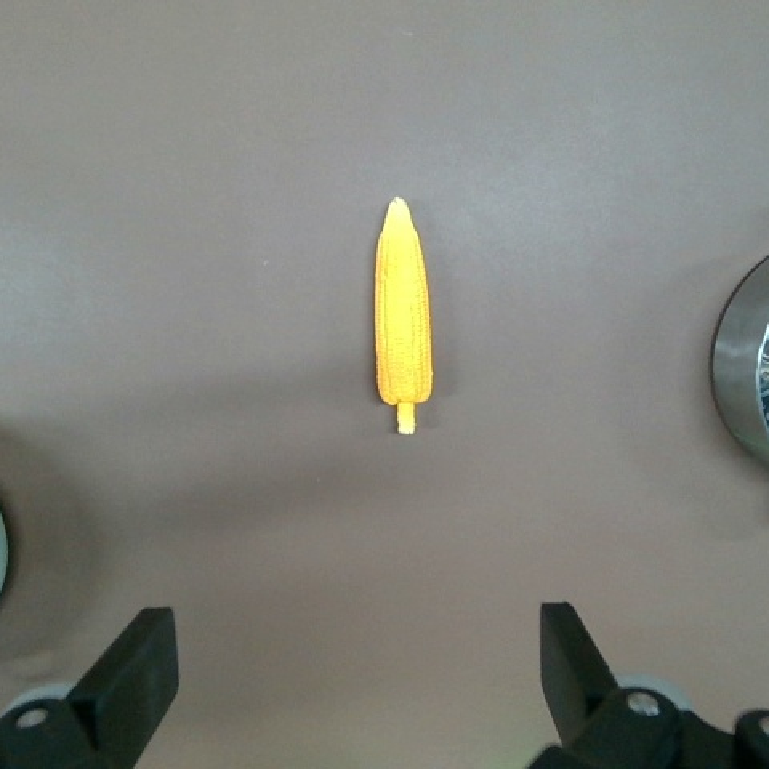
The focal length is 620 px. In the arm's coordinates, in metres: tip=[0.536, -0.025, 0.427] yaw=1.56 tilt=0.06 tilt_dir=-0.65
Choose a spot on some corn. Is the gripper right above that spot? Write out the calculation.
Corn: pixel (402, 340)
Where the gripper would land: (400, 383)
Offset right in the picture ≈ 0.003 m
Offset up in the picture ≈ 0.038 m
Picture right, in the arm's axes = (cos(yaw), sin(yaw)) = (cos(1.56), sin(1.56)) = (0.011, 1.000)
Picture up, in the arm's axes = (-sin(yaw), cos(yaw)) = (-1.000, 0.011)
Move = offset right * picture right + offset up * picture up = 0.003 * (0.011, 1.000) + 0.038 * (-1.000, 0.011) = (-0.038, 0.003) m
Target = tip + move = (0.536, -0.025) + (-0.038, 0.003) = (0.498, -0.022) m
Length of the move = sqrt((-0.038)^2 + 0.003^2) = 0.038 m
Lined up (within 0.02 m)? 0.038 >= 0.02, so no
